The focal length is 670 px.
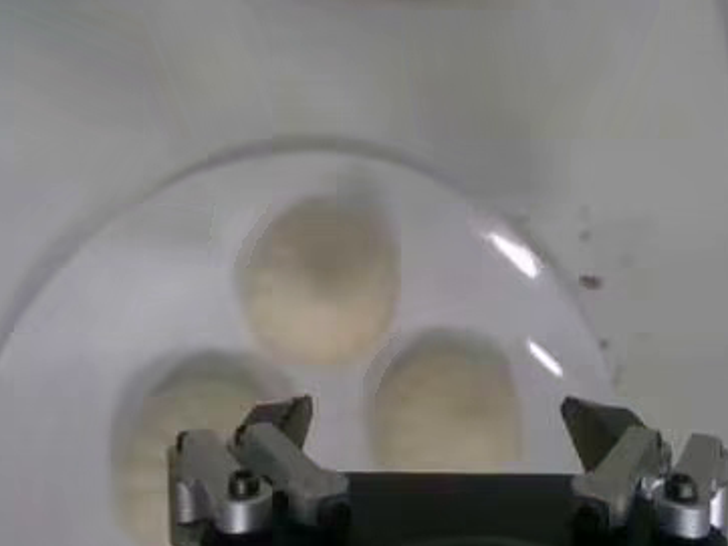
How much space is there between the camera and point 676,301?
18.02 inches

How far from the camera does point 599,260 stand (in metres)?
0.430

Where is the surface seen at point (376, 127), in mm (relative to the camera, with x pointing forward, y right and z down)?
(417, 8, -91)

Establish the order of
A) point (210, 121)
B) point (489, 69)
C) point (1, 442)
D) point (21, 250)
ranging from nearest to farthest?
point (1, 442) → point (21, 250) → point (210, 121) → point (489, 69)

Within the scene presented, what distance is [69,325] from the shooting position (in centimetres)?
31.5

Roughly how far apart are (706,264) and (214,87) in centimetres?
36.2

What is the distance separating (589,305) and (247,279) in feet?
0.705

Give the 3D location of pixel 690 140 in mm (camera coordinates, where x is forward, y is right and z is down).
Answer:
(496, 252, -103)

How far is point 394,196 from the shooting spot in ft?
1.272

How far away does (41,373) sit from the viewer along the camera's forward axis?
30.9 cm

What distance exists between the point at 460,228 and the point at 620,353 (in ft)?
0.439

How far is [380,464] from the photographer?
1.166ft

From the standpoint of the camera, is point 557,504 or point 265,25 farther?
point 265,25

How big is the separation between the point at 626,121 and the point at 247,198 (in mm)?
297

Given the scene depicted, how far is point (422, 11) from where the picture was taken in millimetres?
458

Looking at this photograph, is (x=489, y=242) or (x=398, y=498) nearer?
(x=398, y=498)

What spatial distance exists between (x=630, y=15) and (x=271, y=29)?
28.8 centimetres

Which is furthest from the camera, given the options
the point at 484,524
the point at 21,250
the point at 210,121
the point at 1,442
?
the point at 210,121

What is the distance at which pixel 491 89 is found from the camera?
460 mm

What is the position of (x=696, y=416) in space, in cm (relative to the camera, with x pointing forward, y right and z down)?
(43.4, 22.3, 9.6)

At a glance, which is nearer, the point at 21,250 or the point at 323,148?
the point at 21,250

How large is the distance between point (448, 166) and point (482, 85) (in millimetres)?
81

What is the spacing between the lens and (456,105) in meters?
0.448
